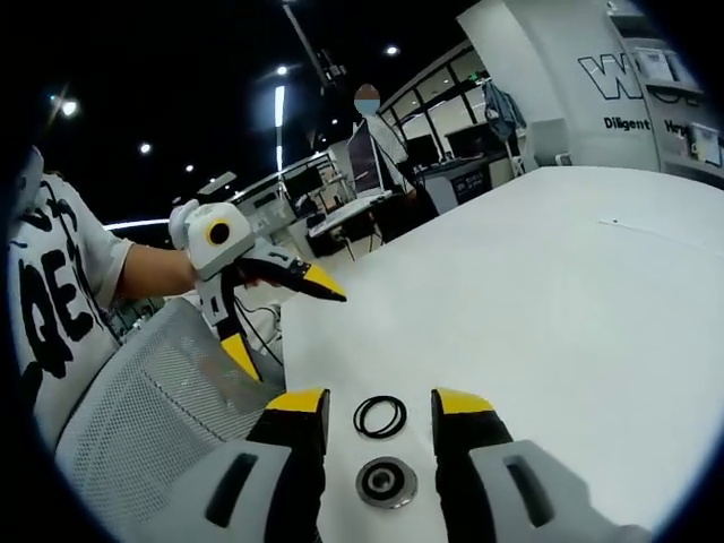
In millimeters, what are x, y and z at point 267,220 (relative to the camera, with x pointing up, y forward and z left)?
(1084, 4101, 1959)

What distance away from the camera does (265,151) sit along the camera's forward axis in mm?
3821

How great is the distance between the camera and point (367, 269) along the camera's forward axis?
20.99 inches

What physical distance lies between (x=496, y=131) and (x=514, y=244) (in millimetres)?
2076

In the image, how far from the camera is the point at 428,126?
11.085 ft

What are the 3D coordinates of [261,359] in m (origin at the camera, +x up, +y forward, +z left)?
(-0.122, 0.318, 0.165)

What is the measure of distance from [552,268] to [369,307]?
286 mm

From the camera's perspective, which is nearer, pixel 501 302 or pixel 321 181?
pixel 501 302

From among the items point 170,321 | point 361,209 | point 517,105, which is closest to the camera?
point 170,321

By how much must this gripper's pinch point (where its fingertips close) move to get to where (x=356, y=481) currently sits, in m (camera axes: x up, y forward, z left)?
(-0.086, 0.002, 0.015)

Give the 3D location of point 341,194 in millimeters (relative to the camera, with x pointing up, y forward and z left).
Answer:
(1445, 3936, 538)

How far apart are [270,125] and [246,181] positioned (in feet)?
4.85

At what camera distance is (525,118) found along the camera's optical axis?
155.4cm

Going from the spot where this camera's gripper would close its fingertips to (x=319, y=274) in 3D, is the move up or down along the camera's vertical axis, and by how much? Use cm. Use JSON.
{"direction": "up", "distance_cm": 6.5}

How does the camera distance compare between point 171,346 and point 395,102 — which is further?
point 395,102

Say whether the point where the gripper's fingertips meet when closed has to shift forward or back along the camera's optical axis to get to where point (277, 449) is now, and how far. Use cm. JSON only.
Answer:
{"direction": "back", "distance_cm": 6.8}

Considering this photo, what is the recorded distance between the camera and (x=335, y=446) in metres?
0.18

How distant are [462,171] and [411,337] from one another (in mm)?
2004

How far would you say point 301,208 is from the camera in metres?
3.60

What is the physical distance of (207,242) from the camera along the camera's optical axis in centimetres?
19.5

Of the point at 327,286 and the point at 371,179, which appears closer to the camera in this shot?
the point at 327,286

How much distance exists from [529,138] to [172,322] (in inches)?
103.13

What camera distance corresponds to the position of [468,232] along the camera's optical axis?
1.591 feet

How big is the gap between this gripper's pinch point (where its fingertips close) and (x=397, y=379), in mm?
114

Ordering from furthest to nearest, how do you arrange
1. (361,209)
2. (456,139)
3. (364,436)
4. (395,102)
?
(395,102) → (456,139) → (361,209) → (364,436)

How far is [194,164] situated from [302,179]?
6.535ft

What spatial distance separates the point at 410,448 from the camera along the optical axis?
0.508ft
